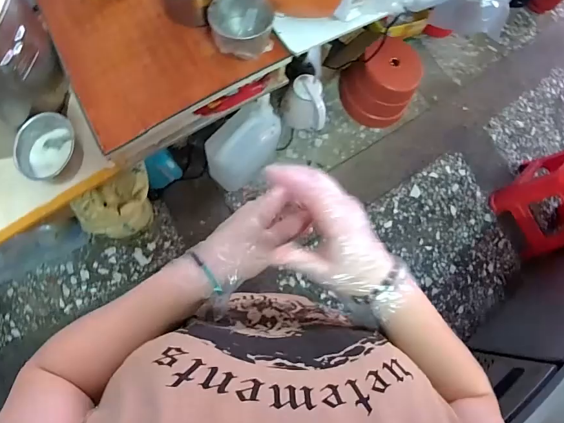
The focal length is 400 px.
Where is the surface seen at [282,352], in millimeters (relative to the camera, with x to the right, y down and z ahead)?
(3, 110, 297)

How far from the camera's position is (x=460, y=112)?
172.2cm

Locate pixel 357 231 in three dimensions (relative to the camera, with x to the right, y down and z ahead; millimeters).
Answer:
(66, 18, 343)

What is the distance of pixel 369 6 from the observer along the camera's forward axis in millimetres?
817

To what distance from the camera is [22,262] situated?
1.274m

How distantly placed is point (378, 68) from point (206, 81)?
2.620ft

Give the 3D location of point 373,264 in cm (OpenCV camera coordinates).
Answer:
(8.3, 4.8, 35.3)

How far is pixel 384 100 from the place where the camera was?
1.410 meters

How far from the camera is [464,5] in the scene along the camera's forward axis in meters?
1.002

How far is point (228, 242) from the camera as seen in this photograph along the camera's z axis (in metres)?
0.362

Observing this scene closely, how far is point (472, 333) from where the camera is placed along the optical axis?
1.494 m

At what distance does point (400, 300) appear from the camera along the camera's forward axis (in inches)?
14.05

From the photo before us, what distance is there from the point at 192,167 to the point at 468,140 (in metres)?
1.253

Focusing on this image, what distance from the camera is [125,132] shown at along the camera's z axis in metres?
0.766

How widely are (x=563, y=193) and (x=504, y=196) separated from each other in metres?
0.308
